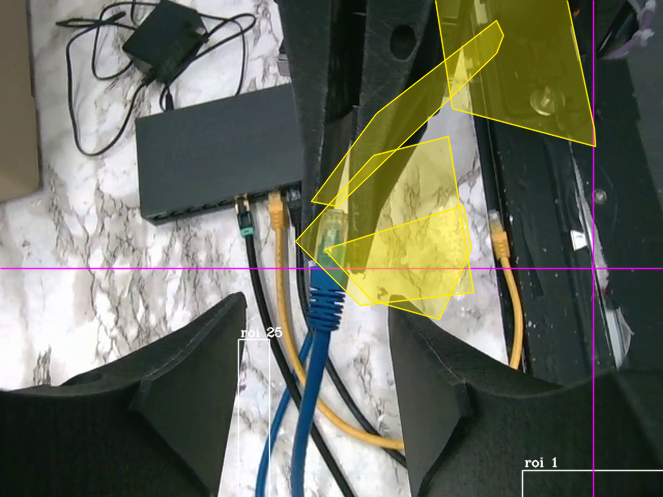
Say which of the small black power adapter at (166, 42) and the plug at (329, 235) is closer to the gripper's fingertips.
The plug.

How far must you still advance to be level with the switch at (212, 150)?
21.4 cm.

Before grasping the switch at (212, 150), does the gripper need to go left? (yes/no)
Yes.

